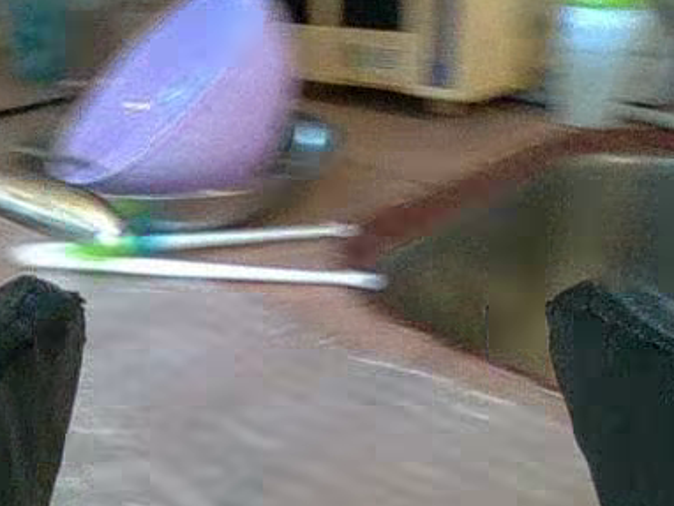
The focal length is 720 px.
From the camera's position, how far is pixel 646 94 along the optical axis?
0.56 m

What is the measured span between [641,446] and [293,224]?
0.29m

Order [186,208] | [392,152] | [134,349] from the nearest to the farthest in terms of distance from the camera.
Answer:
1. [134,349]
2. [186,208]
3. [392,152]

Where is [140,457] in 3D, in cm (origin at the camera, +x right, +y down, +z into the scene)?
(-5.8, 6.0, 20.3)

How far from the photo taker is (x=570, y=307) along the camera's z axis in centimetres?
9.7

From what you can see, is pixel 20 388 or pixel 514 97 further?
pixel 514 97

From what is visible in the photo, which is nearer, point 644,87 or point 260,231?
point 260,231

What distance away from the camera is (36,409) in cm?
7.8

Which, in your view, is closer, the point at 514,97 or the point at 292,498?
the point at 292,498

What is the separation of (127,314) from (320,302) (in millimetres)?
78

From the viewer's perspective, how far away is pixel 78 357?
94 mm

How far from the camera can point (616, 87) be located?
51.0 cm

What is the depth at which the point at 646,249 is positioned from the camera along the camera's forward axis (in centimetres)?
51.8

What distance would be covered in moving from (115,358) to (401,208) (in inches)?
7.49

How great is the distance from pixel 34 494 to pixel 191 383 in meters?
0.16

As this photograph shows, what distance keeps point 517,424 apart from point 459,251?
8.69 inches

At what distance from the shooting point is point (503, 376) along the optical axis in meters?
0.25

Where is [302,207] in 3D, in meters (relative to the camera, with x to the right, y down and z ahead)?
(-0.019, -0.025, 0.385)

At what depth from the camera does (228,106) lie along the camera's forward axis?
0.32 m

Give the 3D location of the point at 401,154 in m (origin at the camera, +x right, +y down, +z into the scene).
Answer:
(0.041, -0.065, 0.470)

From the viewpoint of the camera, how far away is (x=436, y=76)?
51.2 centimetres

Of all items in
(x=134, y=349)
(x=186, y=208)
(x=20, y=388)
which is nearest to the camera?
(x=20, y=388)

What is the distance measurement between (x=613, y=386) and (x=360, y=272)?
0.25 meters
